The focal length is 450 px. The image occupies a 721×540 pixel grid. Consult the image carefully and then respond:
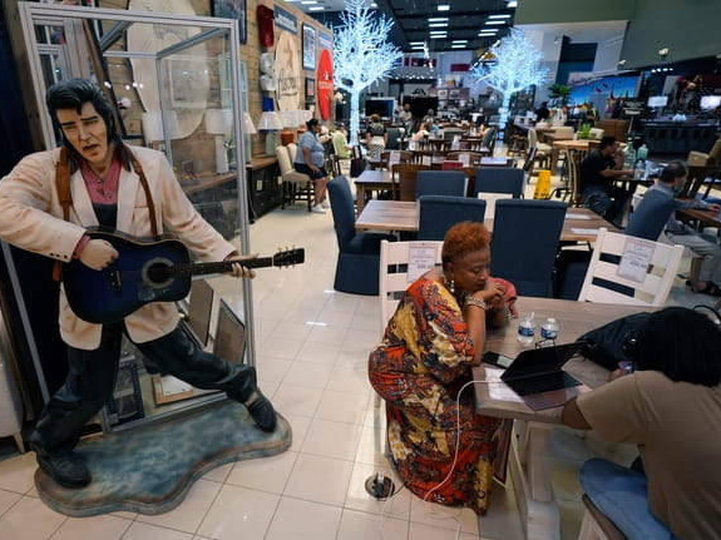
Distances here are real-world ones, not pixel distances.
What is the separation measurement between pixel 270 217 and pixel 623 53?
38.9 ft

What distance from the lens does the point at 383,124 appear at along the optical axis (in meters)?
14.7

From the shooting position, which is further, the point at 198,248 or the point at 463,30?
the point at 463,30

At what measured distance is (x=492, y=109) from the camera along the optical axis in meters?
22.0

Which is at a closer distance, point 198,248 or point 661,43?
point 198,248

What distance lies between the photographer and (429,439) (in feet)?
6.43

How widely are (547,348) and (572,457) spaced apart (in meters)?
1.18

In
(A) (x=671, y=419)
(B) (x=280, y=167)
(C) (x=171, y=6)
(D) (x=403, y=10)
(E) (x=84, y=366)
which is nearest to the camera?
(A) (x=671, y=419)

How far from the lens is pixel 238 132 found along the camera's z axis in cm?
220

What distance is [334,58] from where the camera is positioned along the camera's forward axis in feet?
39.4

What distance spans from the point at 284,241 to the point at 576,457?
4.22 meters

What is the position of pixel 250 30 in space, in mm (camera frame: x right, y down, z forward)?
(-1548, -3328, 6162)

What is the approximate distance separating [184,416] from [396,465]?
1.19 metres

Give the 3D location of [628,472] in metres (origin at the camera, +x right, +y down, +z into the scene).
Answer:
(0.93, 0.71, 1.65)

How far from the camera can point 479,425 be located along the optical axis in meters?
1.92

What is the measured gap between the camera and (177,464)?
211cm

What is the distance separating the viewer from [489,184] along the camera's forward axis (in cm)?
515

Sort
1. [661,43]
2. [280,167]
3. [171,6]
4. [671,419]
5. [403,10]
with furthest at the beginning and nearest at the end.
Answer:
1. [403,10]
2. [661,43]
3. [280,167]
4. [171,6]
5. [671,419]

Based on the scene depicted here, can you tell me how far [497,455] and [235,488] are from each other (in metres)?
1.22

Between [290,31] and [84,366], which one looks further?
[290,31]

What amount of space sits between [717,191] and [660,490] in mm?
9521

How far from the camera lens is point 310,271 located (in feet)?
15.7

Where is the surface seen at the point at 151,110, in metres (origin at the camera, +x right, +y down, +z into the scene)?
(-1.71, -1.30, 3.54)
